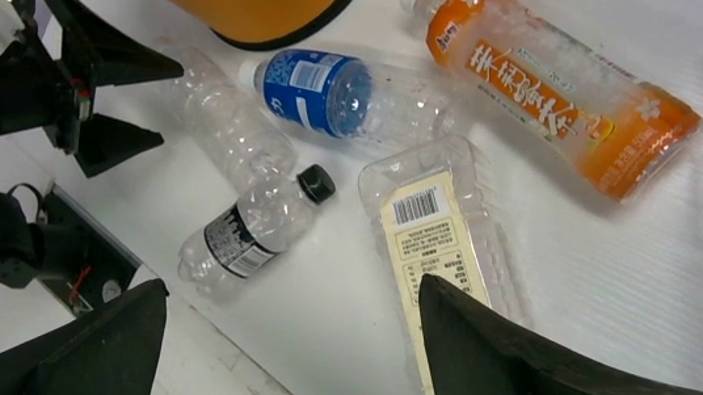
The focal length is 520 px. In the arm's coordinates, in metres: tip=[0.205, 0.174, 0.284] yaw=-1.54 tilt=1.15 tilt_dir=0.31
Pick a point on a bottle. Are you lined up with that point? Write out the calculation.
Bottle: at (615, 126)
Spot straight below the gripper: (498, 307)
Gap right in the image ≈ 0.086 m
Gap up in the image ≈ 0.095 m
Image right, in the arm's axes = (cos(yaw), sin(yaw)) = (cos(-1.54), sin(-1.54)) = (0.031, -1.000)
Image up, in the arm's axes = (-sin(yaw), cos(yaw)) = (1.000, 0.031)
Move = gap right * image right + gap up * image up = 0.086 * (0.031, -1.000) + 0.095 * (1.000, 0.031) = (0.098, -0.083) m
New position = tip + move = (0.205, 0.174) + (0.098, -0.083) = (0.303, 0.091) m
Distance to move = sqrt(0.098^2 + (-0.083)^2) = 0.128 m
Lined up (within 0.02 m)? 0.128 >= 0.02, so no
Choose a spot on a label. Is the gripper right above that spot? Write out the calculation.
Label: at (231, 242)
Spot straight below the gripper: (498, 307)
Gap right in the image ≈ -0.194 m
Gap up in the image ≈ 0.057 m
Image right, in the arm's axes = (cos(yaw), sin(yaw)) = (cos(-1.54), sin(-1.54)) = (0.031, -1.000)
Image up, in the arm's axes = (-sin(yaw), cos(yaw)) = (1.000, 0.031)
Move = gap right * image right + gap up * image up = -0.194 * (0.031, -1.000) + 0.057 * (1.000, 0.031) = (0.051, 0.196) m
New position = tip + move = (0.205, 0.174) + (0.051, 0.196) = (0.256, 0.370) m
Distance to move = sqrt(0.051^2 + 0.196^2) = 0.203 m
Lined up (within 0.02 m)? 0.203 >= 0.02, so no
